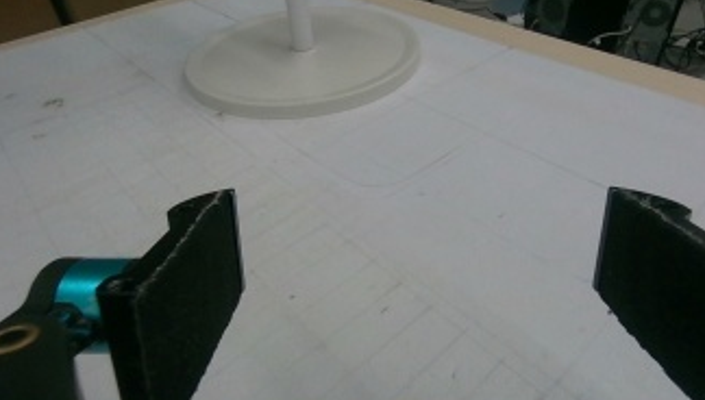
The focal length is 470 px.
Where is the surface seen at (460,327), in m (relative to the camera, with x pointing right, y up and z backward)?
(0.047, -0.055, -0.204)

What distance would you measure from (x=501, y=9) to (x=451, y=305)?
7.184 feet

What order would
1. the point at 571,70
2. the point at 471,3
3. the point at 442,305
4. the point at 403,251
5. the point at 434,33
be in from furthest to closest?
the point at 471,3, the point at 434,33, the point at 571,70, the point at 403,251, the point at 442,305

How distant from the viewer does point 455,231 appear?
9.80 inches

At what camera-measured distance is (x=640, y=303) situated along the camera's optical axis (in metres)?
0.086

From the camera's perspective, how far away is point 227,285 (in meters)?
0.098

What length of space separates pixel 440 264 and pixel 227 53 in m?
0.300

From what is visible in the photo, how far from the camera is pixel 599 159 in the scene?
0.932ft

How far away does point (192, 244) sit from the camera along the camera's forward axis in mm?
84

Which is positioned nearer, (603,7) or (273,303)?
(273,303)

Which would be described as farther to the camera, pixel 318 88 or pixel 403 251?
pixel 318 88

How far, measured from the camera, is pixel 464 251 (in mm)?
238

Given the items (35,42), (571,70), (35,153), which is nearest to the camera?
(35,153)

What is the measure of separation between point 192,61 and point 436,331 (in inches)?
13.17

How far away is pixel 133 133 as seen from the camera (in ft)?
1.168

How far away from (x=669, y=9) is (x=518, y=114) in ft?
4.716

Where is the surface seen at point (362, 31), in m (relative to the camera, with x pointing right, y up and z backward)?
(0.010, 0.159, -0.444)

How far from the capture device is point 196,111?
37.4 centimetres

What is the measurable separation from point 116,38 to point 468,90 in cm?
38.5

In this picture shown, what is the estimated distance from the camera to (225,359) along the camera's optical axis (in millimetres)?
203

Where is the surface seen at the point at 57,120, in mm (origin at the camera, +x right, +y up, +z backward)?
(-234, 63, -382)

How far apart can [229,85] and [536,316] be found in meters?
0.288

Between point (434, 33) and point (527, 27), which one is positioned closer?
point (434, 33)
